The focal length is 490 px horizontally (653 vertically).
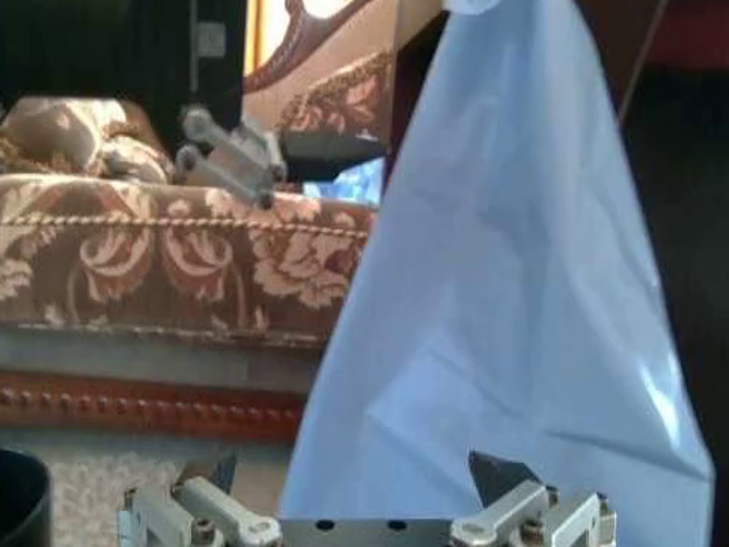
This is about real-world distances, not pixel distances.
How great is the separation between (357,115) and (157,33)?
4.728 ft

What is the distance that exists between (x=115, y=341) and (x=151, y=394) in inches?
4.45

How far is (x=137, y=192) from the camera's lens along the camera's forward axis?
0.942m

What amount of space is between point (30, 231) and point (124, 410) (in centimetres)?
33.0

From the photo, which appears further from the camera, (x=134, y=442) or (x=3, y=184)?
(x=134, y=442)

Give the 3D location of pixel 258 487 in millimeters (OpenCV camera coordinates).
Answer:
(-236, 356, 1057)

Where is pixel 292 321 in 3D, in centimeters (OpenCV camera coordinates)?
(-14.2, 7.2, 95.8)

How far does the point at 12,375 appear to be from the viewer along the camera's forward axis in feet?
3.163

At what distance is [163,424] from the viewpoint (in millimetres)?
1018

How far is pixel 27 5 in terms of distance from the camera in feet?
0.559

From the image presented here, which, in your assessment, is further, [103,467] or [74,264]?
[103,467]

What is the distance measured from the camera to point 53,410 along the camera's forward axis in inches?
38.54

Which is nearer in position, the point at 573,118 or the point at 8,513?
the point at 573,118

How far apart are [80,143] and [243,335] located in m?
0.580

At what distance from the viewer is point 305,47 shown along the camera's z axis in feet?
6.205

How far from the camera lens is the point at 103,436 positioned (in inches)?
44.48

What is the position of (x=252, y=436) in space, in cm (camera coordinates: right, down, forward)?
(-24.9, 27.0, 105.6)

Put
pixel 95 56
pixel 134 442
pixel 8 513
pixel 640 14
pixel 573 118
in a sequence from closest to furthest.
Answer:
1. pixel 95 56
2. pixel 573 118
3. pixel 640 14
4. pixel 8 513
5. pixel 134 442

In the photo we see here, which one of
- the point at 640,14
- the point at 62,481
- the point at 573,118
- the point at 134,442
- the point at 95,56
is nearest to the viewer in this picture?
the point at 95,56

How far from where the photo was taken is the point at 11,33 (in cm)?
17.1

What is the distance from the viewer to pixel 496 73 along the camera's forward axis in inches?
10.38

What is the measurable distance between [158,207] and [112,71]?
0.803m

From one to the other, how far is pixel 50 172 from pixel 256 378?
0.573 meters
